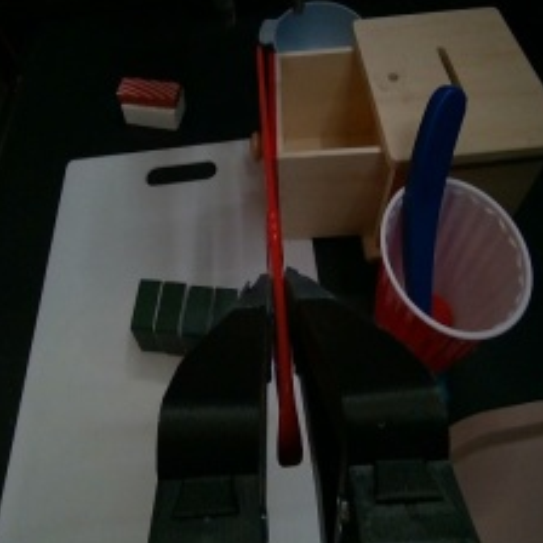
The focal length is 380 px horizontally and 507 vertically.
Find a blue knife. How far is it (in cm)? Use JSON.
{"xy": [439, 129], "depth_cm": 23.9}
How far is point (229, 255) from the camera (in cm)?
38.8
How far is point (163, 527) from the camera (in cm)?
6.3
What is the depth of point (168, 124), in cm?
47.1
